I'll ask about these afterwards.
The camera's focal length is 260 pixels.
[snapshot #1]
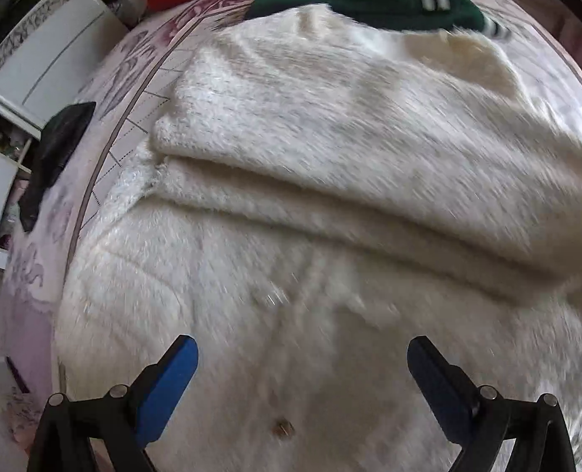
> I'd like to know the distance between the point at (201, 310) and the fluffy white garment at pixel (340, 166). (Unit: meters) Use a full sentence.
Taking depth into account, the point at (201, 310) and the fluffy white garment at pixel (340, 166) are 0.138 metres apart.
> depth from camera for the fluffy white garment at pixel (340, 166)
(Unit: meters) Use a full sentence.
The camera is separated from the fluffy white garment at pixel (340, 166) by 0.156 metres.
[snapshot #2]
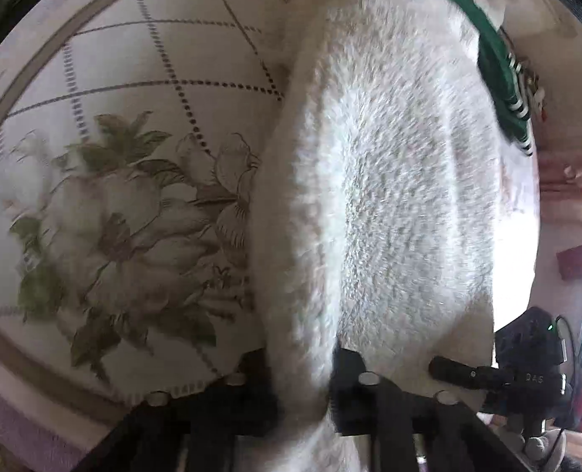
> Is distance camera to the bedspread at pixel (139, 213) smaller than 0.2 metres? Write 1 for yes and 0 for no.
1
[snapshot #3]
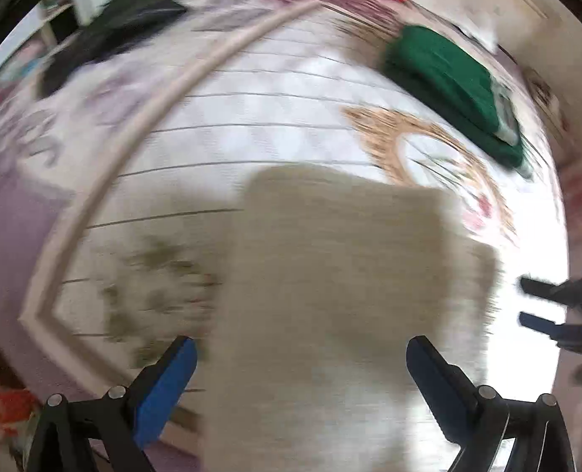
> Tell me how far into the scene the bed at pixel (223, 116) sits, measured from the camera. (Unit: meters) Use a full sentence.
The bed at pixel (223, 116) has a depth from the camera of 0.280 metres.
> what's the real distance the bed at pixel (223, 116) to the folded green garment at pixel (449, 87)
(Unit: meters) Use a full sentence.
The distance separating the bed at pixel (223, 116) and the folded green garment at pixel (449, 87) is roughly 0.376 metres.
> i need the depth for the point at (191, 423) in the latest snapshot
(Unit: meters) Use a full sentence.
By my estimate, the point at (191, 423) in the latest snapshot is 0.177 metres from the camera.
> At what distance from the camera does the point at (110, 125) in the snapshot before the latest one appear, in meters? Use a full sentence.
From the lens, the point at (110, 125) in the snapshot before the latest one is about 0.117 metres away.
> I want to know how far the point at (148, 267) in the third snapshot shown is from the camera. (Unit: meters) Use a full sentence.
The estimated depth of the point at (148, 267) in the third snapshot shown from the camera is 0.216 metres.
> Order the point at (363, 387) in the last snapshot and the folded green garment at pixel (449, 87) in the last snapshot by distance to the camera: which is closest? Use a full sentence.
Between the point at (363, 387) in the last snapshot and the folded green garment at pixel (449, 87) in the last snapshot, the one more in the foreground is the point at (363, 387) in the last snapshot.
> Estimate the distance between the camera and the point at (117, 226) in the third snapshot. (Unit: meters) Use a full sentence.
The distance from the camera to the point at (117, 226) in the third snapshot is 0.221 metres.
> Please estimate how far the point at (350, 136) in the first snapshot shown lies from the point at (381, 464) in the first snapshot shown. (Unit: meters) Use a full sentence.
As the crow flies, the point at (350, 136) in the first snapshot shown to the point at (381, 464) in the first snapshot shown is 0.219 metres.
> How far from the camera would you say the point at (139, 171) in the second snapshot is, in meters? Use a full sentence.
From the lens, the point at (139, 171) in the second snapshot is about 0.127 metres away.
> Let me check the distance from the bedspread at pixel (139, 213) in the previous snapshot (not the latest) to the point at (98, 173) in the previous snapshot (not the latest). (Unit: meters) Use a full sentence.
A straight line from the bedspread at pixel (139, 213) in the previous snapshot (not the latest) to the point at (98, 173) in the previous snapshot (not the latest) would be 0.037 metres long.
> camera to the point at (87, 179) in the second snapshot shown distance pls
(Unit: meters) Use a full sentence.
In camera coordinates, the point at (87, 179) in the second snapshot shown has a depth of 0.112 metres.
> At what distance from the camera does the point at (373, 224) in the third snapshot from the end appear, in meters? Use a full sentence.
Along the camera's viewing axis, the point at (373, 224) in the third snapshot from the end is 0.155 metres out.
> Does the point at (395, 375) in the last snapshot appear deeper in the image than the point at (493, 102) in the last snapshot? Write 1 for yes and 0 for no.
0
